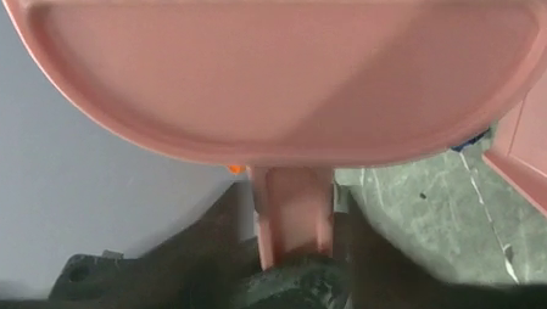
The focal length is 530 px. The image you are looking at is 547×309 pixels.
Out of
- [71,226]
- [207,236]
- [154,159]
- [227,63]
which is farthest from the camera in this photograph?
[154,159]

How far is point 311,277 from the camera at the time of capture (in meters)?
0.157

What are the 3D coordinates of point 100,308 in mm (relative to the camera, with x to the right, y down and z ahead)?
(-23, 21, 74)

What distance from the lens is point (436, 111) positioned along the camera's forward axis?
4.51 inches

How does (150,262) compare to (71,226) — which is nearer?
(150,262)

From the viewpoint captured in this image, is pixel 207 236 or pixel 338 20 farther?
pixel 207 236

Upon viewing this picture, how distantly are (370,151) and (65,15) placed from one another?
74 mm

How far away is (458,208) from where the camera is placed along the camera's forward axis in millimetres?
425

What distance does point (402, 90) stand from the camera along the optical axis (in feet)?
0.373

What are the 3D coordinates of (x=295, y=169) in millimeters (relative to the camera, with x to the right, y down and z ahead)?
(6, 4, 141)

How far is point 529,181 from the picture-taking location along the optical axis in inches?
13.17

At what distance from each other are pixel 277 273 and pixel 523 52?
0.094 metres

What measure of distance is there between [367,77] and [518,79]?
3.2 cm

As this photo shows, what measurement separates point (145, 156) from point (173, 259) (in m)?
0.781

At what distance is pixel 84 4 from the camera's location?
110 millimetres

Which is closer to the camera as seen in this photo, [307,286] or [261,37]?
[261,37]

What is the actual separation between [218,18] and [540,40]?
0.216 ft

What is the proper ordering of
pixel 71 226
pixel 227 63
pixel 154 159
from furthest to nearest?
pixel 154 159 → pixel 71 226 → pixel 227 63

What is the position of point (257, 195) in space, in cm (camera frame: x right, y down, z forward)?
(-0.4, 1.1, 14.8)

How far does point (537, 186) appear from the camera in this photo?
1.080 feet

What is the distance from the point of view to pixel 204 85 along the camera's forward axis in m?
0.123

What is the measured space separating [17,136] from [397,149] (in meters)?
0.808

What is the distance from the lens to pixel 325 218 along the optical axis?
0.498ft
